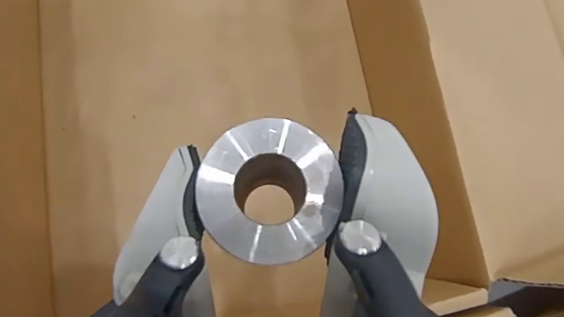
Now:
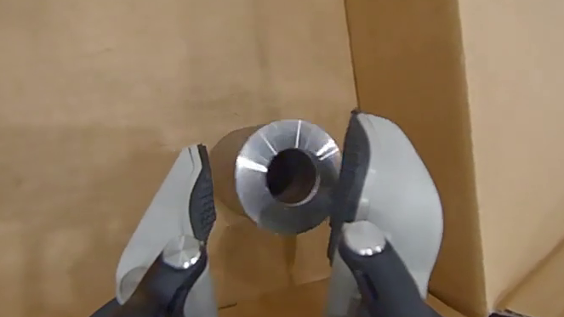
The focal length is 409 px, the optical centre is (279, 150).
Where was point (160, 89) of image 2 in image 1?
hidden
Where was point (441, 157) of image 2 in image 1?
[441, 174]
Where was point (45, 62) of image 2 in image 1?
[172, 126]
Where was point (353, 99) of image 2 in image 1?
hidden
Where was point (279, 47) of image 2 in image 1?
[323, 116]
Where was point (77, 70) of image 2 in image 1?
[191, 131]
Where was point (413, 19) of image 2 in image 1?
[411, 87]
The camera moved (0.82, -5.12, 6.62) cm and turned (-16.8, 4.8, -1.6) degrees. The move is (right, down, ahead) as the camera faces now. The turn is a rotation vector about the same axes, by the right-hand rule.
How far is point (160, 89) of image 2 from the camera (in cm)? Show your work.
Same point in image 1: hidden, so can't triangulate
Depth ≈ 17.0 cm
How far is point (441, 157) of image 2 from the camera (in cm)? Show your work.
Same point in image 1: (441, 174)
Lens distortion: small
With the camera's turn undone = (441, 174) rotated by (16.8, -4.8, 1.6) degrees = (407, 57)
Disparity in y = 57 − 157 = -100 px
Pixels from centre = 57 − 150 = -93 px
Depth = (focal length × move down − pixels from centre × move ahead) / disparity = (409 × (-5.12) − (-93) × 6.62) / (-100) = (-2094.08 − (-615.66)) / (-100) = -1478.42 / (-100) = 14.8 cm
